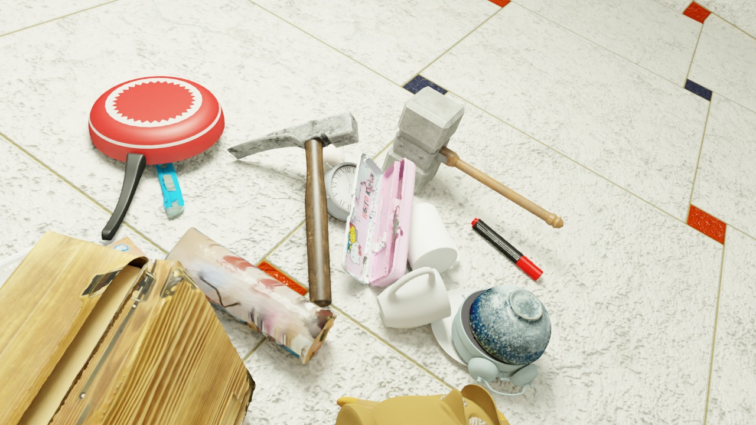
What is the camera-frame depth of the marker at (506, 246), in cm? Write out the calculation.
Edge pixels: (472, 220), (540, 277)
Actual size parallel to the image plane ≈ 15.0 cm
Size in pixels = √((540 − 472)² + (277 − 220)²) = 89 px
Focal length ≈ 540 px
Depth = focal length × actual size ÷ size in pixels = 540 × 15.0 ÷ 89 = 91.0 cm
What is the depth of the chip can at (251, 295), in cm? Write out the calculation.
Edge pixels: (175, 245), (324, 341)
Actual size parallel to the image plane ≈ 23.0 cm
Size in pixels = √((324 − 175)² + (341 − 245)²) = 177 px
Depth = focal length × actual size ÷ size in pixels = 540 × 23.0 ÷ 177 = 70.2 cm
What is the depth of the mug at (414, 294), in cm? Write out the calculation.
Edge pixels: (380, 314), (446, 289)
Actual size parallel to the image plane ≈ 9.7 cm
Size in pixels = √((446 − 380)² + (314 − 289)²) = 71 px
Depth = focal length × actual size ÷ size in pixels = 540 × 9.7 ÷ 71 = 73.8 cm
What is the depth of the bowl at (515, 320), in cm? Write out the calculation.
Edge pixels: (469, 323), (550, 323)
Actual size parallel to the image plane ≈ 10.9 cm
Size in pixels = 550 − 469 = 81 px
Depth = focal length × actual size ÷ size in pixels = 540 × 10.9 ÷ 81 = 72.7 cm
